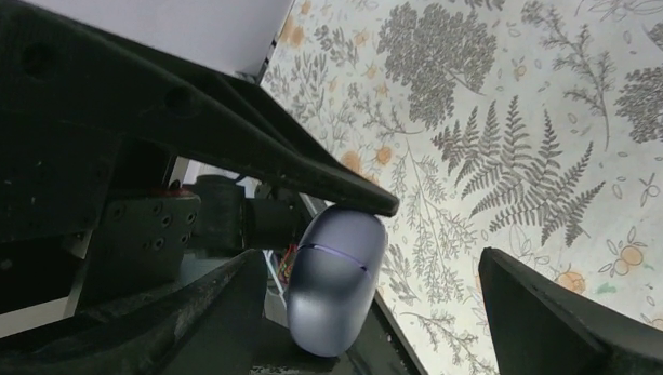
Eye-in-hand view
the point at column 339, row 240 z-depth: 14.8 cm
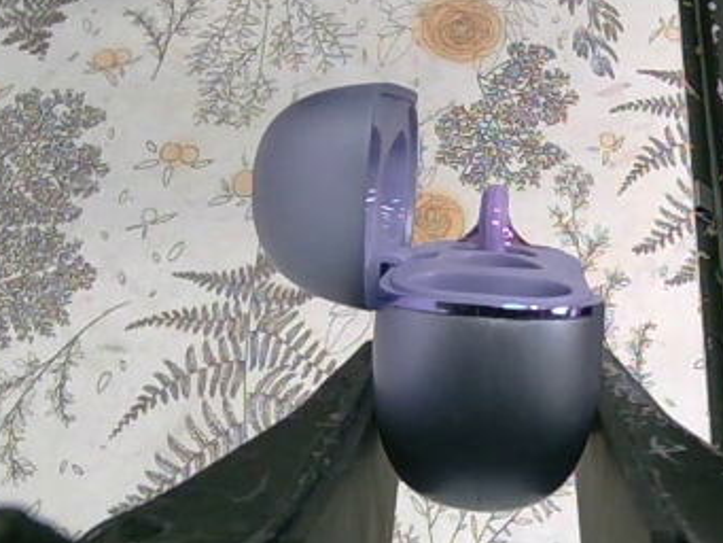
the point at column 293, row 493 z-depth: 8.7 cm
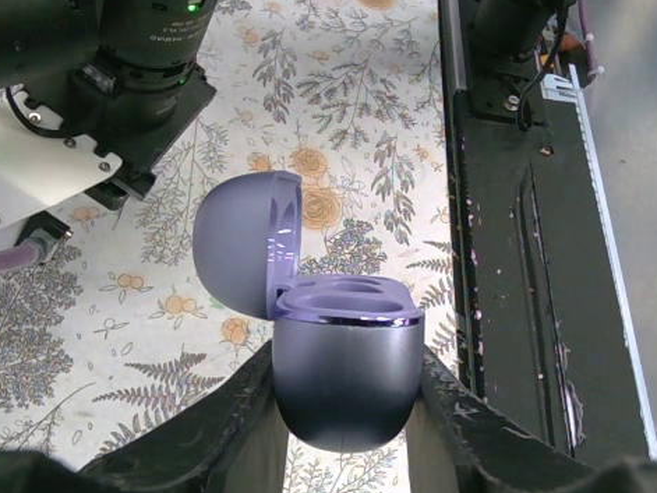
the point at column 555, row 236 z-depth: 47.9 cm
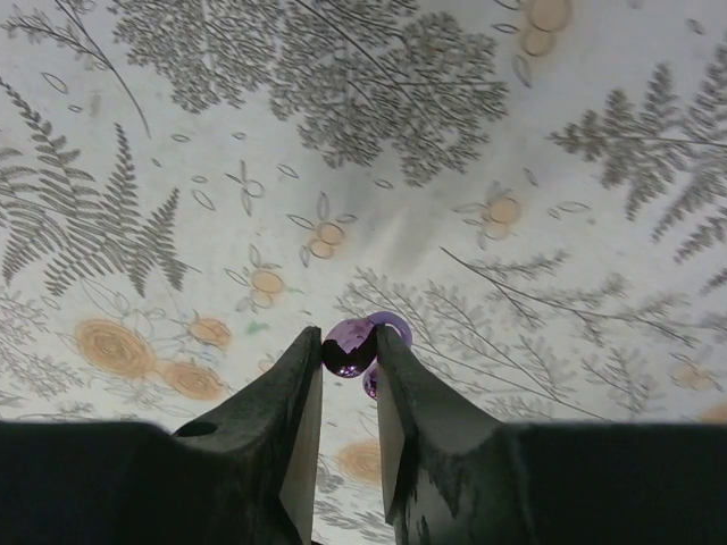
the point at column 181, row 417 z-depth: 26.3 cm
